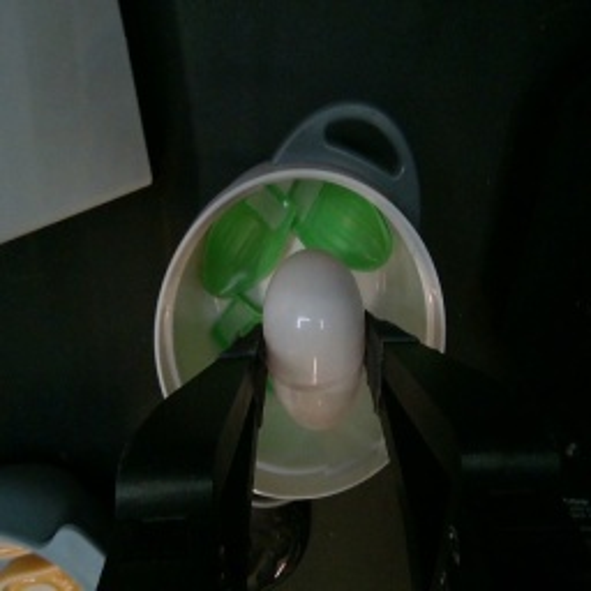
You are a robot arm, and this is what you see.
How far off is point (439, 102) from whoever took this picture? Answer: 6.1 inches from the camera.
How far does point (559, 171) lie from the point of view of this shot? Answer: Estimated at 6.8 inches.
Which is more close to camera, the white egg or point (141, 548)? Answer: Point (141, 548) is closer.
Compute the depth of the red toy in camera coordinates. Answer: I don't see any red toy in this image.
